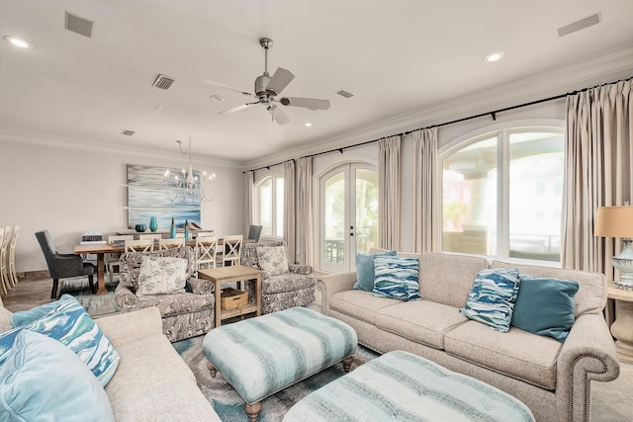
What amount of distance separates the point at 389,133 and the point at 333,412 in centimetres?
425

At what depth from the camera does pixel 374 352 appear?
268cm

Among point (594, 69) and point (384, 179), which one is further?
point (384, 179)

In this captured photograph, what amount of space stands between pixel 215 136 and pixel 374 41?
3974 mm

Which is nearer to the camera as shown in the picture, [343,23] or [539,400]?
[539,400]

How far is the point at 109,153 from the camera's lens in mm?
6398

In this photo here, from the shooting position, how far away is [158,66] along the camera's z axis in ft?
9.87

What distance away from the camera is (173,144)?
6.38 meters

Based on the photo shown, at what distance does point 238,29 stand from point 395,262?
8.22 feet

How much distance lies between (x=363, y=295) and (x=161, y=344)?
1.84 m

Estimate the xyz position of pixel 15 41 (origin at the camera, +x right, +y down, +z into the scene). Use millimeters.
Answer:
(-2570, -1452, 2551)

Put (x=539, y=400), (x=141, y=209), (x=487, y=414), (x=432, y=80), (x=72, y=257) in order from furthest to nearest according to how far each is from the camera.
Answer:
(x=141, y=209) → (x=72, y=257) → (x=432, y=80) → (x=539, y=400) → (x=487, y=414)

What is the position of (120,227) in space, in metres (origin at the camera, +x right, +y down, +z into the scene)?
(-4.29, 0.37, 6.54)

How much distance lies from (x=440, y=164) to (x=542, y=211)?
135 centimetres

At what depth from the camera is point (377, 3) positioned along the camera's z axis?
2143mm

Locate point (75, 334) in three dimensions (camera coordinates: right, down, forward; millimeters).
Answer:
(-1140, 585, 1415)

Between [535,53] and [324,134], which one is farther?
[324,134]

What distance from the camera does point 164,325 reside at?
279cm

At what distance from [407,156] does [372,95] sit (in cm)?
120

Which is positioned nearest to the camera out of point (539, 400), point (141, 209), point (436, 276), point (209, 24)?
point (539, 400)

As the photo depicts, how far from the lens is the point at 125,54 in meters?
2.78

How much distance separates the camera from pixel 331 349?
82.8 inches

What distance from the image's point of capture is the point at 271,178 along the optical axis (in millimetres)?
7688
